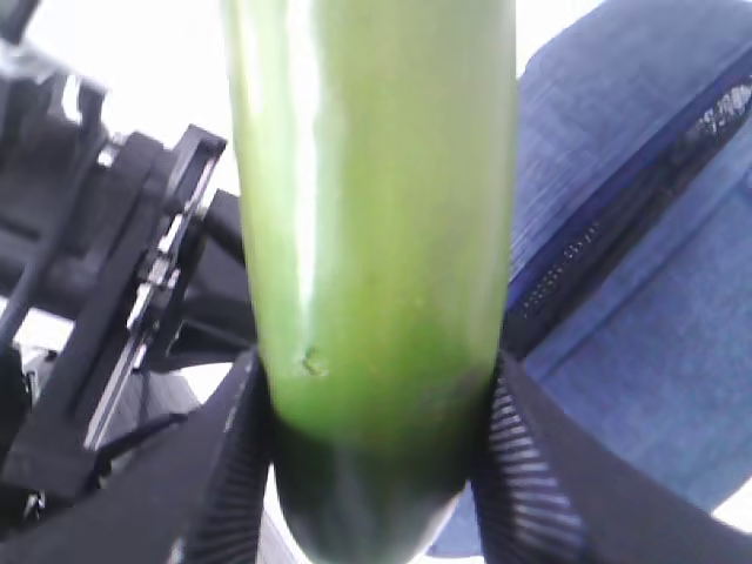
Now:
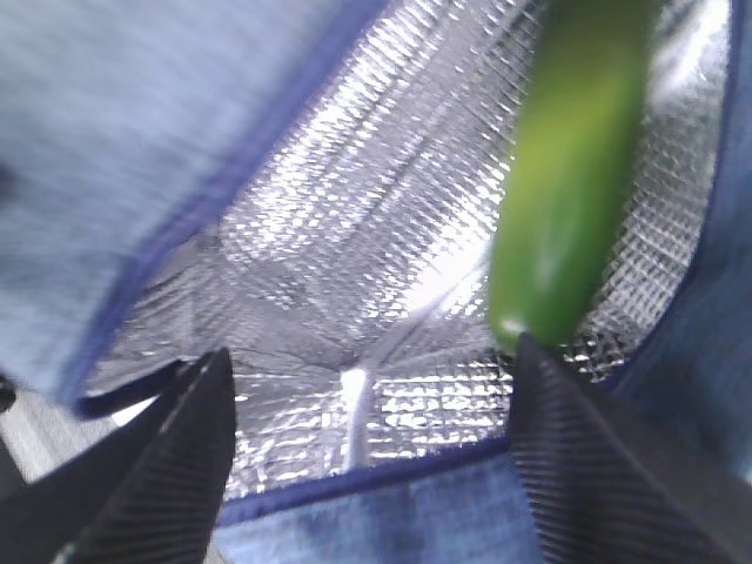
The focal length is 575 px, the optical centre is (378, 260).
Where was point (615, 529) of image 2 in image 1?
on the gripper
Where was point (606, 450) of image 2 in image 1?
on the gripper
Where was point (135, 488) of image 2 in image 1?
on the gripper
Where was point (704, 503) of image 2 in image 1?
on the gripper
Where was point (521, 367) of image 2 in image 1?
on the gripper
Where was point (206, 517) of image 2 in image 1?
on the gripper
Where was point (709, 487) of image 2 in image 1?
on the gripper
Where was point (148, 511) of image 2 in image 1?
on the gripper
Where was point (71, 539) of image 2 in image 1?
on the gripper
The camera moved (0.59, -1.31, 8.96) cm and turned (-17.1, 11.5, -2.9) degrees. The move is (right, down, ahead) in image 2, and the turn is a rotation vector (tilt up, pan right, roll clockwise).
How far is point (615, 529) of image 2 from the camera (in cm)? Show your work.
Match in image 1: it moves with the camera, so can't triangulate
Estimated depth ≈ 7.6 cm
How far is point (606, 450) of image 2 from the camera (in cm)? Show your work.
Match in image 1: it moves with the camera, so can't triangulate
Estimated depth ≈ 8.1 cm
